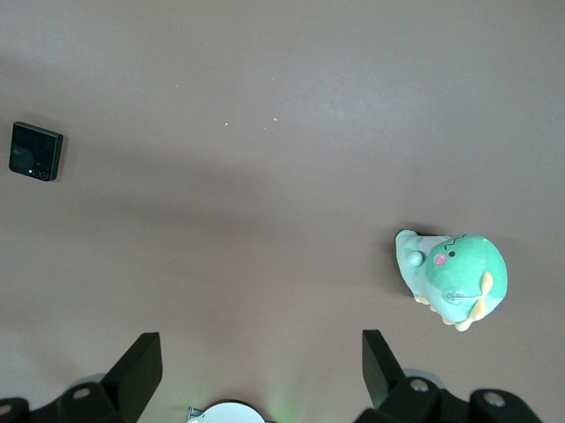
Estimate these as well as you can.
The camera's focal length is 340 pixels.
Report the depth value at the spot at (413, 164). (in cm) 57.5 centimetres
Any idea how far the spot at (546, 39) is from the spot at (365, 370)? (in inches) 24.8 inches
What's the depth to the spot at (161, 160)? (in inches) 22.8 inches
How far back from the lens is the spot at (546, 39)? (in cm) 52.5 centimetres
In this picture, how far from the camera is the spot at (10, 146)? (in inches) 22.7 inches
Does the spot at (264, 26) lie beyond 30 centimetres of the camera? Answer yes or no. yes
